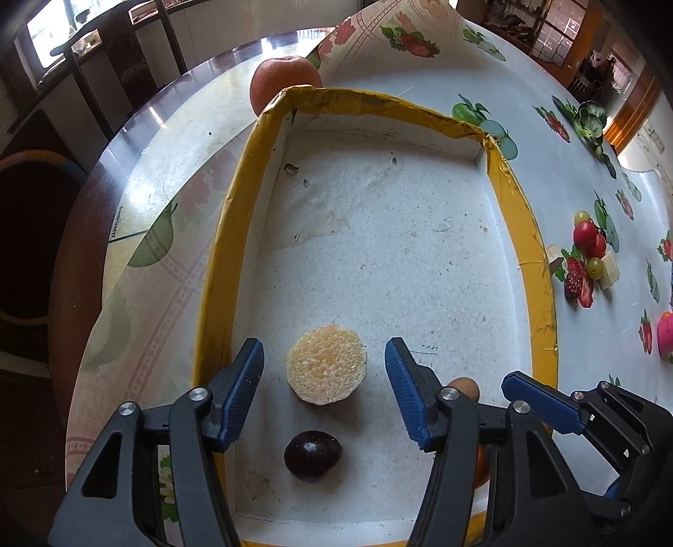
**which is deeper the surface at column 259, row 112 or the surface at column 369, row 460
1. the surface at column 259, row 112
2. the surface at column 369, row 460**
1

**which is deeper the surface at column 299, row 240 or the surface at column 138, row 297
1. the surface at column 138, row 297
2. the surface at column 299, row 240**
2

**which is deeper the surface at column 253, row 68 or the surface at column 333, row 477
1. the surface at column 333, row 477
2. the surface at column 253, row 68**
2

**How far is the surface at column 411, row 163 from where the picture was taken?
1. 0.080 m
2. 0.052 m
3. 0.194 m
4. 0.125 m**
3

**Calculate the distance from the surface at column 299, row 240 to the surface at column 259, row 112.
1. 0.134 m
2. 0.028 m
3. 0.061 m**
1

